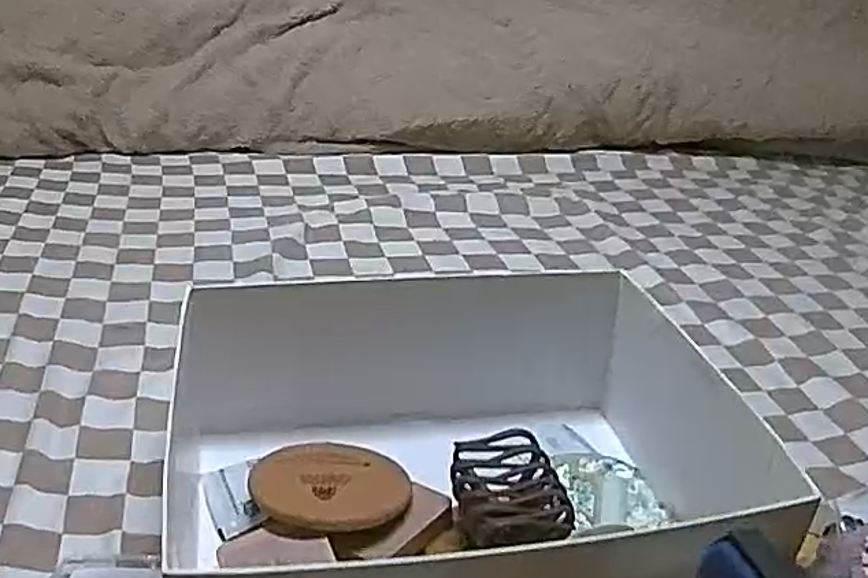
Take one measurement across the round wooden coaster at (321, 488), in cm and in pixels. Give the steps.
Physical size ≈ 9.3 cm
Opposite edges: (249, 488), (411, 488)
Size in pixels = 411 - 249 = 162 px
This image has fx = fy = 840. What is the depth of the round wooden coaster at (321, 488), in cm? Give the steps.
Distance = focal length * physical size / size in pixels = 840 * 9.3 / 162 = 48.2 cm
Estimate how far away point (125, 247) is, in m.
0.839
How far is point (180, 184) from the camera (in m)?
1.009
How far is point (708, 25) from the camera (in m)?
1.158
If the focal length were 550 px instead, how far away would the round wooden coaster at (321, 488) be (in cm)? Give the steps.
Distance = focal length * physical size / size in pixels = 550 * 9.3 / 162 = 31.6 cm
